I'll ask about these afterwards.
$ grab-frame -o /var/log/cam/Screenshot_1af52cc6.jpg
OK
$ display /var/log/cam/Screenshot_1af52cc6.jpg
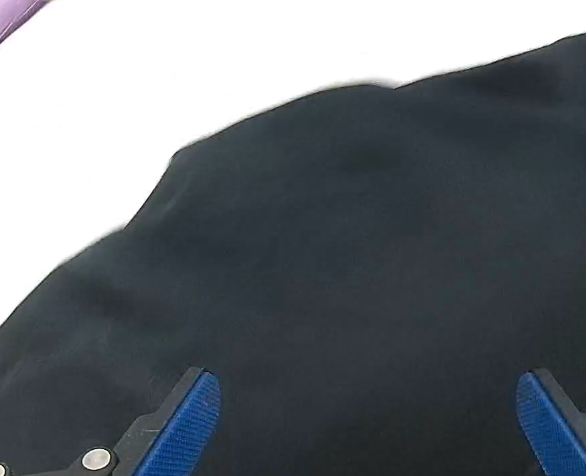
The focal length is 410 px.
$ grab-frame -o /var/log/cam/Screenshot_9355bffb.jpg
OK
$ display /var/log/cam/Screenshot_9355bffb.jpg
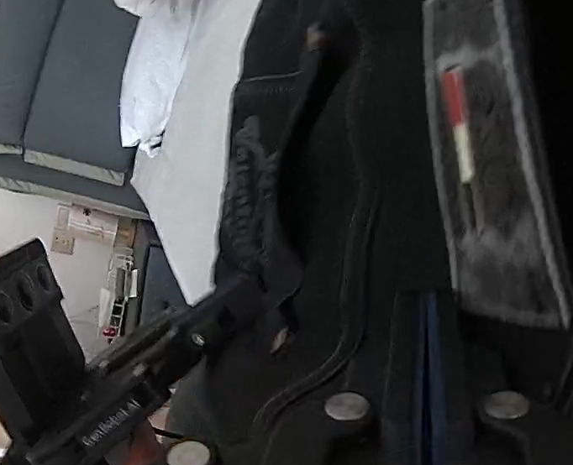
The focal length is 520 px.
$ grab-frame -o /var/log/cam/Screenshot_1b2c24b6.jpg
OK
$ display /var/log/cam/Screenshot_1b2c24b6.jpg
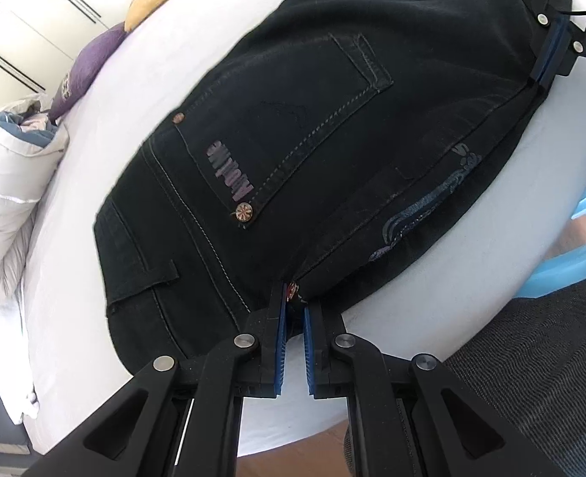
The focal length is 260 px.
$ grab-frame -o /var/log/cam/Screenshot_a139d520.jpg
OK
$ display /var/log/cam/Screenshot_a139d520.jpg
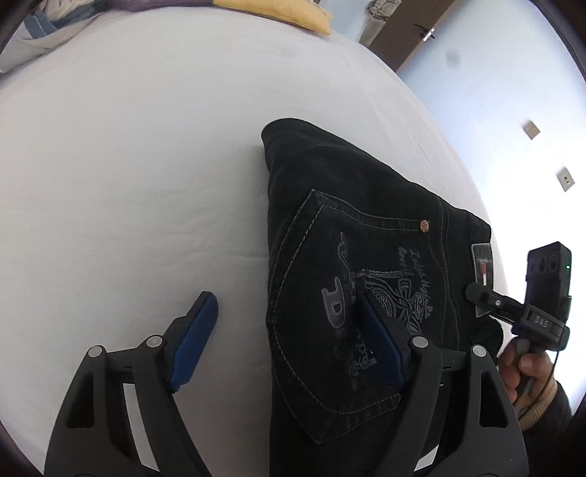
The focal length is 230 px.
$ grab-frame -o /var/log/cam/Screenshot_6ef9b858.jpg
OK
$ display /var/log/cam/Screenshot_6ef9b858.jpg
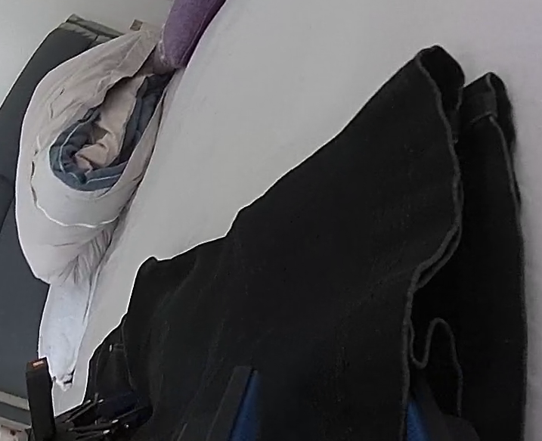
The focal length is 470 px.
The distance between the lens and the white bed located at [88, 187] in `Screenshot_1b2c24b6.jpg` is 347 millimeters.
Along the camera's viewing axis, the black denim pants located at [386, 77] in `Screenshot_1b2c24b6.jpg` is 148 millimeters out.
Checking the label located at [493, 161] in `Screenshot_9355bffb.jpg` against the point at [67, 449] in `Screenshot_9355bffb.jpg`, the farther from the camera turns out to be the point at [67, 449] in `Screenshot_9355bffb.jpg`.
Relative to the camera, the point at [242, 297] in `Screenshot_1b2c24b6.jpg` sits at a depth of 149 millimeters.
